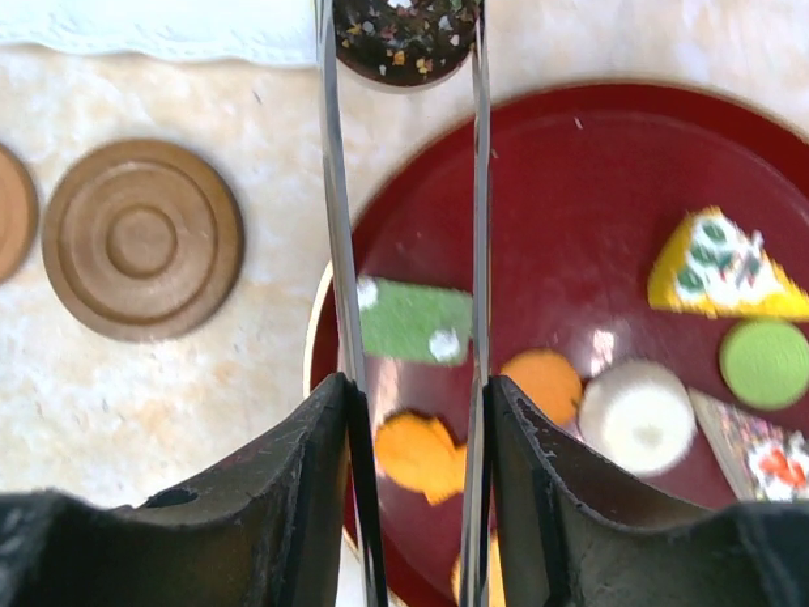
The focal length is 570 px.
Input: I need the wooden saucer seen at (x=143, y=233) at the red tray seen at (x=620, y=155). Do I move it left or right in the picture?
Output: right
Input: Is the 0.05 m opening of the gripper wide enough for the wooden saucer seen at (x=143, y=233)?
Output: no
